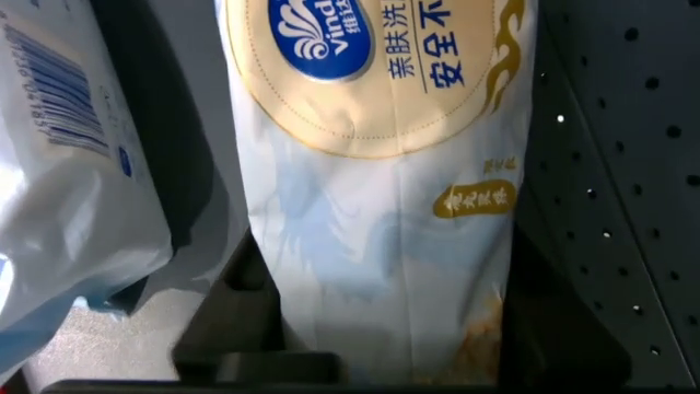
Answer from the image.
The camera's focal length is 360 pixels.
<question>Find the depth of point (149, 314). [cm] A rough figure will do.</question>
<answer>17 cm</answer>
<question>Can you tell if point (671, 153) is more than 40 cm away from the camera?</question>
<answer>No</answer>
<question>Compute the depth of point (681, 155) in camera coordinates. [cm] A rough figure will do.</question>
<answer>17 cm</answer>
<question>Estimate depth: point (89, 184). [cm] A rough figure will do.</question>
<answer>9 cm</answer>
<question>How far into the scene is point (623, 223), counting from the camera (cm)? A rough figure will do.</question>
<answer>21 cm</answer>
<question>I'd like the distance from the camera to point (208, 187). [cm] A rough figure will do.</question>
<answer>19 cm</answer>
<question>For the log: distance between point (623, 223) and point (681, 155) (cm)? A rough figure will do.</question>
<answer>5 cm</answer>
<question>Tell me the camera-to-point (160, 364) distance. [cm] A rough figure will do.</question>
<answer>17 cm</answer>
